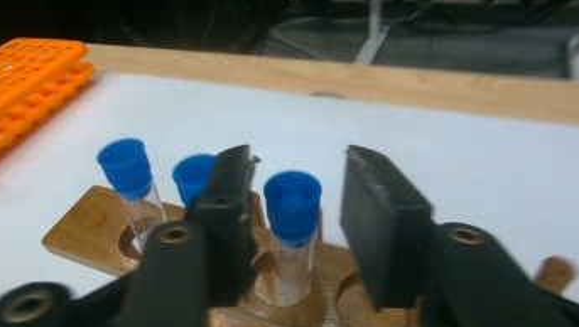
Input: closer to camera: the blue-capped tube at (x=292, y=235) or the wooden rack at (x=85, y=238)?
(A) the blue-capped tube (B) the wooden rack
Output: (A) the blue-capped tube
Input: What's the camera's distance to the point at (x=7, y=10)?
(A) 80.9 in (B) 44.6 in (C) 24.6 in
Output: (B) 44.6 in
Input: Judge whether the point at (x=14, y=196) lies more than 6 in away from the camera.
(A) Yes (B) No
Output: (A) Yes
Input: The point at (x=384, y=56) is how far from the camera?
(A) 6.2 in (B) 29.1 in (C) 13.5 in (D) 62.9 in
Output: (D) 62.9 in
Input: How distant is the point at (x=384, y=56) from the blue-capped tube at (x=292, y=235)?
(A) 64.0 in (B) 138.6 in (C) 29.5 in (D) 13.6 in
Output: (A) 64.0 in
